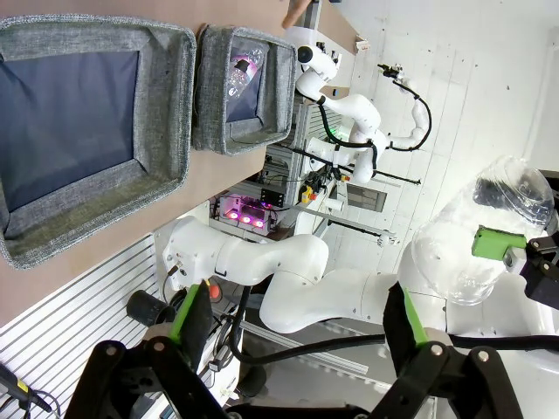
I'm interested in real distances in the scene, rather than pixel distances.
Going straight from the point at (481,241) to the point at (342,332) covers 3573mm.
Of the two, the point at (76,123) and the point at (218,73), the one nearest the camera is the point at (76,123).
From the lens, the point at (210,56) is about 452mm away.
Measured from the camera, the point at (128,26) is 308mm away.
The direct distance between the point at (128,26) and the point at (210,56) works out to 163mm.
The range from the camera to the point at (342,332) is 3449mm.
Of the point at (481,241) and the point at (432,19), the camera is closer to the point at (481,241).
